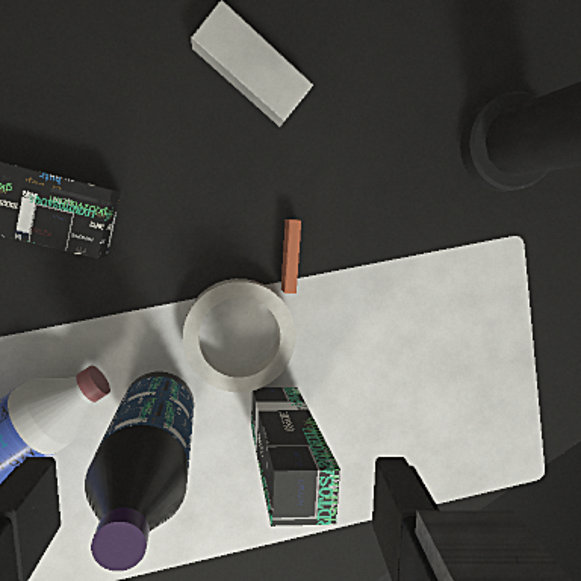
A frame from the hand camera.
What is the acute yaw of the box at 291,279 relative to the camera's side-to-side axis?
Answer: 86 deg
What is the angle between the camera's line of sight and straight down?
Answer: 13 deg
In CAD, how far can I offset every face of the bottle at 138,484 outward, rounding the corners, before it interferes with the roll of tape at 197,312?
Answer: 0.8 in
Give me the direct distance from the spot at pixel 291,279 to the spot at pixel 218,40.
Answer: 8.4 in
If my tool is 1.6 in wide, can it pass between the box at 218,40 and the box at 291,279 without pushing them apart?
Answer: yes
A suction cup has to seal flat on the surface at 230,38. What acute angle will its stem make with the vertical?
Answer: 0 deg
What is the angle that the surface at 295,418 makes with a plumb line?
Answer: 0 deg
